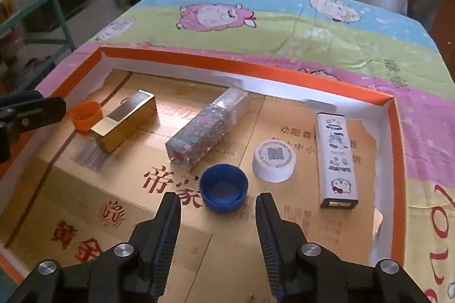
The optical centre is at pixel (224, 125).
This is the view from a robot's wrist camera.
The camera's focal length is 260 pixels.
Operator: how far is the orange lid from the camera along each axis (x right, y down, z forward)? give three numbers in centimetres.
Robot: (-12.4, -1.5, 21.7)
